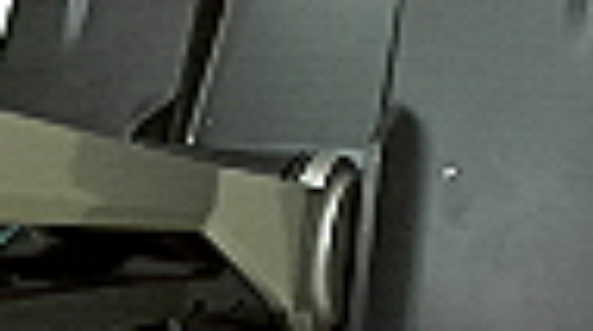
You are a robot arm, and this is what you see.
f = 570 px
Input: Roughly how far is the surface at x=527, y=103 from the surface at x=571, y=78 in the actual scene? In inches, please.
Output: Approximately 1.4 in
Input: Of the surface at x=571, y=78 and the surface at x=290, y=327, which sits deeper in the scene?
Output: The surface at x=571, y=78
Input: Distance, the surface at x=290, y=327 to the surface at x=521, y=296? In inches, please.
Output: Approximately 6.4 in
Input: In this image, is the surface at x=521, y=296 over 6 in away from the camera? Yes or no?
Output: Yes
